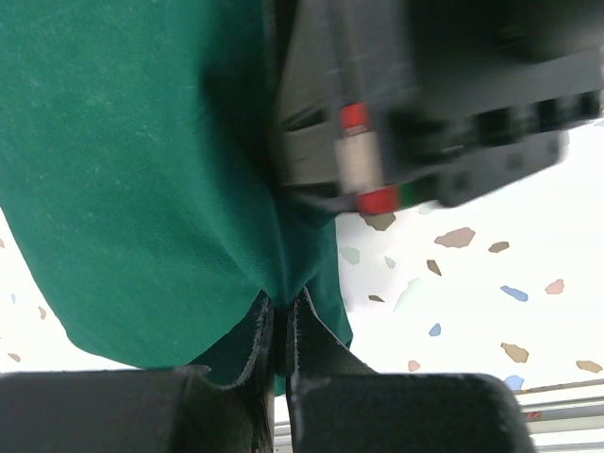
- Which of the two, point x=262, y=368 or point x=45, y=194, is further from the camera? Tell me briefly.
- The farther one is point x=45, y=194.
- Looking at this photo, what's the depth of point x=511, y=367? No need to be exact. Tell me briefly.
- It's 0.23 metres away.
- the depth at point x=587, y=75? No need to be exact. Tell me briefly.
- The depth is 0.08 metres.
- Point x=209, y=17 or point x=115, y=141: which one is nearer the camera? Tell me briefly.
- Point x=209, y=17 is nearer the lens.
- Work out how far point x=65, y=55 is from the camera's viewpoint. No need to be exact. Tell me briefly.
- 0.15 metres or so.
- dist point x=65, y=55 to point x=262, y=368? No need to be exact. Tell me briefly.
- Somewhere around 0.15 metres.
